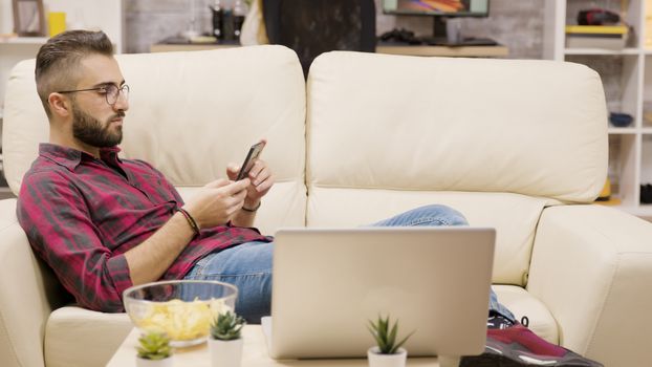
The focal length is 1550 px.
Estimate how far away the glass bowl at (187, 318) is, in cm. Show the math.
Edge pixels: (123, 302), (235, 302)
Physical size: about 19.5 cm
Size in the image = 235 - 123 = 112 px
Depth = focal length * physical size / size in the image = 1550 * 19.5 / 112 = 269.9 cm
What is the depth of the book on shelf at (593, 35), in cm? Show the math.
Edge pixels: (565, 36), (628, 36)
Physical size: about 27.9 cm
Size in the image = 628 - 565 = 63 px
Depth = focal length * physical size / size in the image = 1550 * 27.9 / 63 = 686.4 cm
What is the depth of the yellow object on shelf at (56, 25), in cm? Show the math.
Edge pixels: (52, 11), (52, 37)
Physical size: about 11.5 cm
Size in the image = 37 - 11 = 26 px
Depth = focal length * physical size / size in the image = 1550 * 11.5 / 26 = 685.6 cm
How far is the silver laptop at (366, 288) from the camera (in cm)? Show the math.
Edge pixels: (273, 294), (489, 291)
Physical size: about 36.3 cm
Size in the image = sqrt((489 - 273)^2 + (294 - 291)^2) = 216 px
Depth = focal length * physical size / size in the image = 1550 * 36.3 / 216 = 260.5 cm
